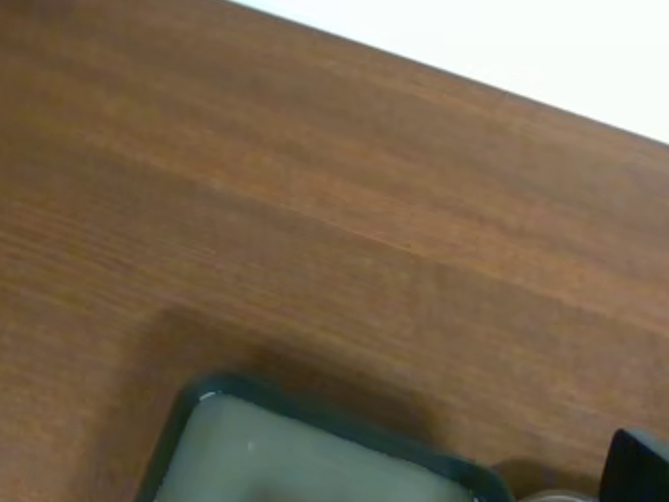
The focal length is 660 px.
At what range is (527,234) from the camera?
464mm

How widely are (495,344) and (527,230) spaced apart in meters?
0.087

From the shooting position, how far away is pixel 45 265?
0.396m

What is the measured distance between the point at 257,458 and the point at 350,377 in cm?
7.4

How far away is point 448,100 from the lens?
1.619 ft

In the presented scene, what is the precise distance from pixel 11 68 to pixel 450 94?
0.316 meters

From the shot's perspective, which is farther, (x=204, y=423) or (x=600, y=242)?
(x=600, y=242)

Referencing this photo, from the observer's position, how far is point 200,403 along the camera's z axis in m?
0.376

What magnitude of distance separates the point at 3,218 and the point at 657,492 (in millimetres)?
405

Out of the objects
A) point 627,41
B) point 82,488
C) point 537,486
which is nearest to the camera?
point 82,488

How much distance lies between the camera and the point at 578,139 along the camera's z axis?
0.500m

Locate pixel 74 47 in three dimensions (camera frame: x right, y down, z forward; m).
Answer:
(-0.186, -0.145, 0.455)

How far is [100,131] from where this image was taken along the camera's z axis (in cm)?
43.6

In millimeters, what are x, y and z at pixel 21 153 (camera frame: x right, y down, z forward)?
(-207, -64, 420)

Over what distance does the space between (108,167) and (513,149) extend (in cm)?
28.5

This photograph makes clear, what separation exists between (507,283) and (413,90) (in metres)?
0.157

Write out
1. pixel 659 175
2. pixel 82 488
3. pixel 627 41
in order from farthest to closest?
pixel 659 175, pixel 627 41, pixel 82 488

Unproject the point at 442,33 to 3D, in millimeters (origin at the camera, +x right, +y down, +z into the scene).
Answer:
(76, -155, 474)

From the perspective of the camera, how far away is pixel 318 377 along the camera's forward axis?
1.318ft

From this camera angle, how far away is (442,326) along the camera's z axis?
428mm

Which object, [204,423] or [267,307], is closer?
[204,423]

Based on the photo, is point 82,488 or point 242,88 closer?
point 82,488

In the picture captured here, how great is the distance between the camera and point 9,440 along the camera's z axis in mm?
357
